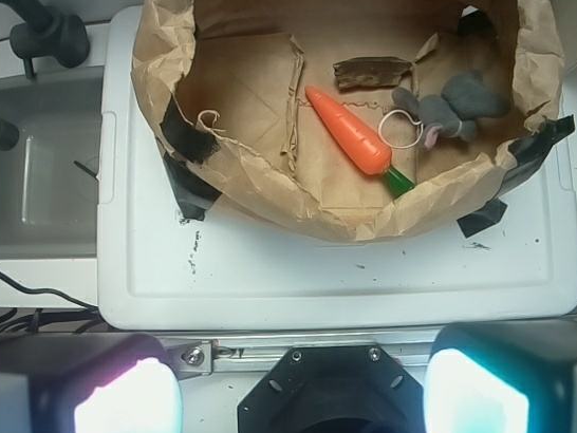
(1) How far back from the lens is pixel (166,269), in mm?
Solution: Approximately 292 mm.
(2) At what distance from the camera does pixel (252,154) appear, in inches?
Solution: Approximately 6.9 in.
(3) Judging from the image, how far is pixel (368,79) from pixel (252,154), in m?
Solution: Approximately 0.176 m.
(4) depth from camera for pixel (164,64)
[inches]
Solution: Approximately 7.5 in.
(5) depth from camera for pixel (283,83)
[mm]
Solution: Approximately 308 mm.
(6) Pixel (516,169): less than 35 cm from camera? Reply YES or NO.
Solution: YES.
